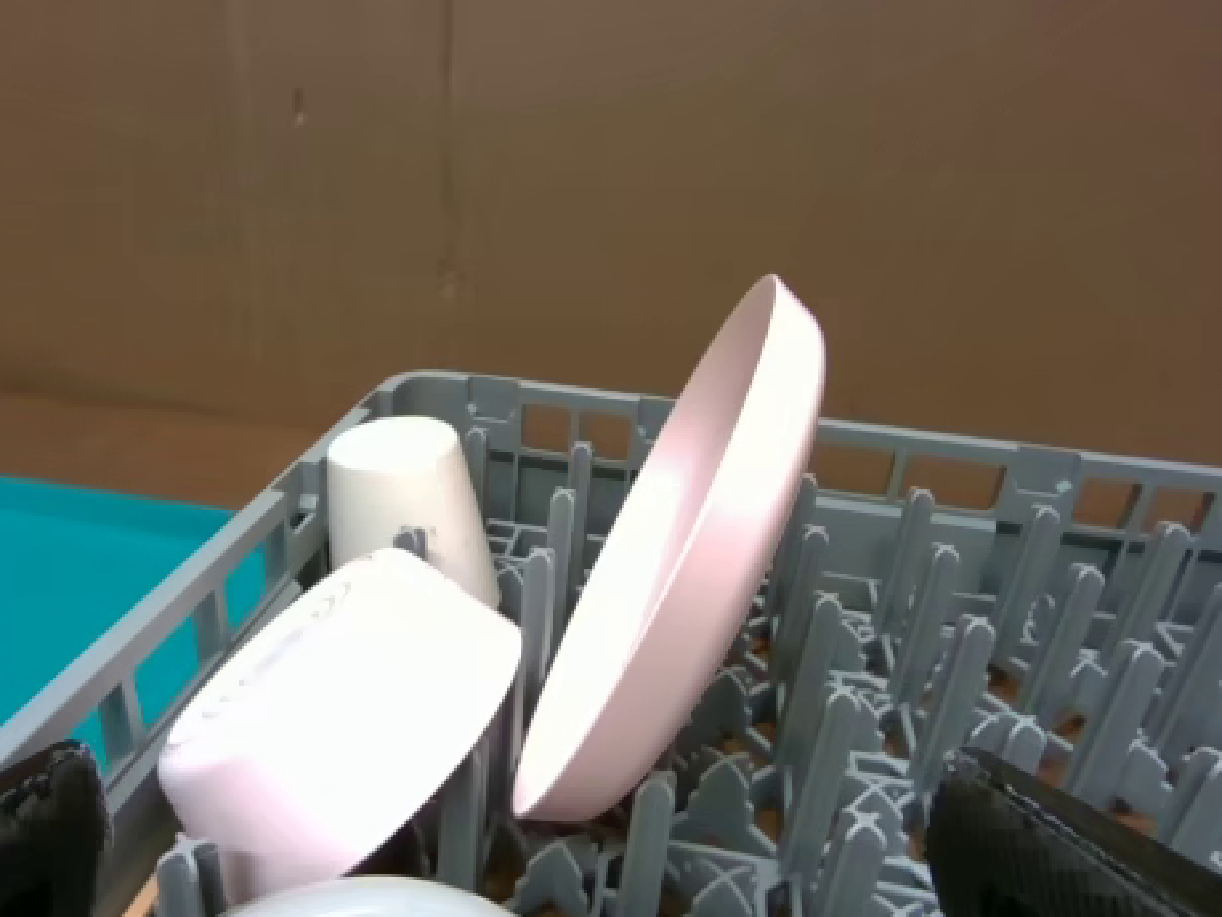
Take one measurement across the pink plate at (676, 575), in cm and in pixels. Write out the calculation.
Actual size: about 14.8 cm
Opposite edges: (566, 821), (800, 303)
Size in the image = sqrt((800 - 566)^2 + (821 - 303)^2) = 568 px
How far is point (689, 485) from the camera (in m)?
0.33
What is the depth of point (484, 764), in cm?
23.3
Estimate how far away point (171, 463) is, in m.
0.59
